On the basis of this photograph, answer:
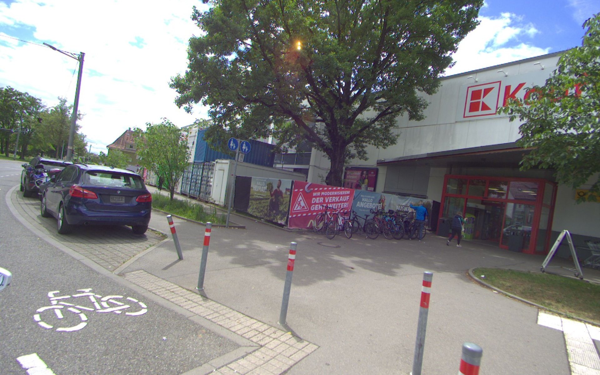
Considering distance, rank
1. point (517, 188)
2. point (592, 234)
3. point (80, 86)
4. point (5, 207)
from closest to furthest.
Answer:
point (5, 207) → point (592, 234) → point (517, 188) → point (80, 86)

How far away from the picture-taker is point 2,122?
77119 millimetres

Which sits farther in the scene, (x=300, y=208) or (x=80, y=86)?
(x=80, y=86)

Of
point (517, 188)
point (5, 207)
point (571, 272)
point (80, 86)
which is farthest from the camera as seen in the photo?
point (80, 86)

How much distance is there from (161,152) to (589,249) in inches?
709

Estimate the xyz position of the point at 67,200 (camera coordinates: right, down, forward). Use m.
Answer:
(-4.84, 0.08, 6.37)

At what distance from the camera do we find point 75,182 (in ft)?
21.9

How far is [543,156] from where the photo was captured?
773 centimetres

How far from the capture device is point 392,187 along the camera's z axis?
24127mm

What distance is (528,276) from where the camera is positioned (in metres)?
8.50

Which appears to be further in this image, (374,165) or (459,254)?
(374,165)

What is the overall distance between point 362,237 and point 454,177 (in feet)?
27.7

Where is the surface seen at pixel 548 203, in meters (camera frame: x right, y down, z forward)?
(12.96, 0.41, 16.16)

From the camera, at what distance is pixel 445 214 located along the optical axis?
20634 mm

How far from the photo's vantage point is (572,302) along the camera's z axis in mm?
6163

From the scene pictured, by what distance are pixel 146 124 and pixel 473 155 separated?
1589 centimetres

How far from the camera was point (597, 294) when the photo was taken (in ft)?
23.7

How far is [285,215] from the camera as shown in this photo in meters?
13.0

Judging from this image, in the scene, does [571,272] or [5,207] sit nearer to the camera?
[5,207]

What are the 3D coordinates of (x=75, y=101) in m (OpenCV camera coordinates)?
(-15.38, -6.17, 21.02)

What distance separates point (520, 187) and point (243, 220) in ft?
50.6

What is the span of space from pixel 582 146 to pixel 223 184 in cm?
1705

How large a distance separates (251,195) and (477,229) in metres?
15.2
